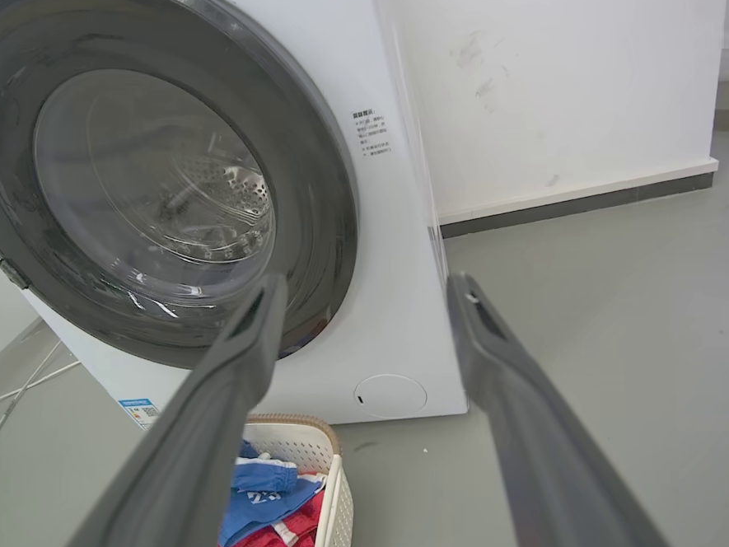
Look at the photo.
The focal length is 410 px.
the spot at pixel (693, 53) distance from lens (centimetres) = 83.7
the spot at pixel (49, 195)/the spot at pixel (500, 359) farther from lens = spot at pixel (49, 195)
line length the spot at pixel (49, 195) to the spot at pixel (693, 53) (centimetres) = 120.5
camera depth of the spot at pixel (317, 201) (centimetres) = 40.8
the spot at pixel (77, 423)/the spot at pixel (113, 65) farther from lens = spot at pixel (77, 423)
